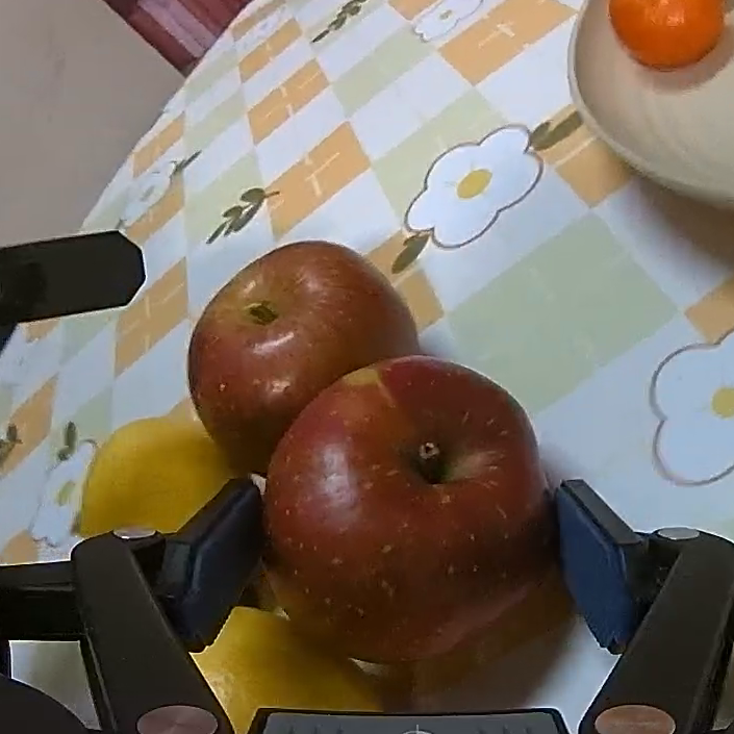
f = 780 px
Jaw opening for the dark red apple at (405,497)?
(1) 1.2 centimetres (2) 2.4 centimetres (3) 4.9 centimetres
(3)
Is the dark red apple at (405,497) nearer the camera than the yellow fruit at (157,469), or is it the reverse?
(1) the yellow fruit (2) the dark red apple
(2)
